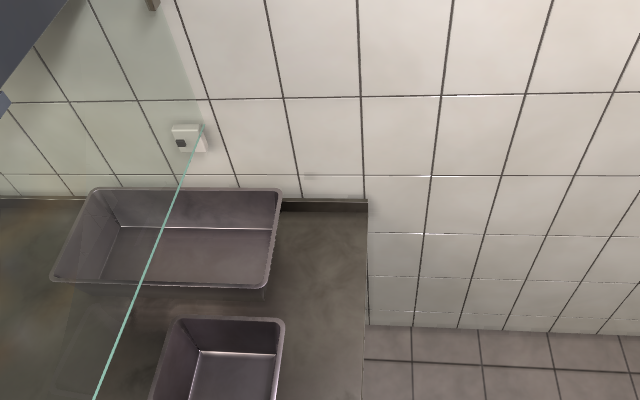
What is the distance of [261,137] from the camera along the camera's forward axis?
1.38 metres

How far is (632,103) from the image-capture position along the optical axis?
1182mm

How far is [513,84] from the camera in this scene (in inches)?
46.03

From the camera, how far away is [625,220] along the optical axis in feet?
5.02

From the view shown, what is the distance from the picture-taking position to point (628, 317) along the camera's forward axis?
79.51 inches

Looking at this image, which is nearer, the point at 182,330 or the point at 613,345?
the point at 182,330

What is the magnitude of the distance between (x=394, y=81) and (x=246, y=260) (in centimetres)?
70.3

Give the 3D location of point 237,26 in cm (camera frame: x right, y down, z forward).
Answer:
(-18.8, -39.4, 111.1)

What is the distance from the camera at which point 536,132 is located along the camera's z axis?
128.1 cm

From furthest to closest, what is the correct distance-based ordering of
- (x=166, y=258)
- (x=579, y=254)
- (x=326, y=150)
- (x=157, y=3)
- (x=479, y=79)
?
(x=579, y=254), (x=166, y=258), (x=326, y=150), (x=479, y=79), (x=157, y=3)

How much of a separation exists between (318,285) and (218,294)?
28.8cm

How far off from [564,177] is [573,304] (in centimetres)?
81.6

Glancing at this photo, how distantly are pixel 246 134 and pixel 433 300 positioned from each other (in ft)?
3.72

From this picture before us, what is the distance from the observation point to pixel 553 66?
1.12 metres

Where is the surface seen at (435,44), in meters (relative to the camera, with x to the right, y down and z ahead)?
(0.261, -0.351, 1.103)

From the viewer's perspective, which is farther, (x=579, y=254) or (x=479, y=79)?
(x=579, y=254)

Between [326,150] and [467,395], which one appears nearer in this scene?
[326,150]

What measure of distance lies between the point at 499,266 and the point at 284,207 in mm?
833

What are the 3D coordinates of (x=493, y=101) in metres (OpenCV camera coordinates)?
(0.431, -0.245, 1.214)

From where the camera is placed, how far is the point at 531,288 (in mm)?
1905

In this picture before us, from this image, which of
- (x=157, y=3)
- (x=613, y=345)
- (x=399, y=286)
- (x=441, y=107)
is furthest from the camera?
(x=613, y=345)

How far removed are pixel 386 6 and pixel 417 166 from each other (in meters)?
0.51

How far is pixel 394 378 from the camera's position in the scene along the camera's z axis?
2.13 m
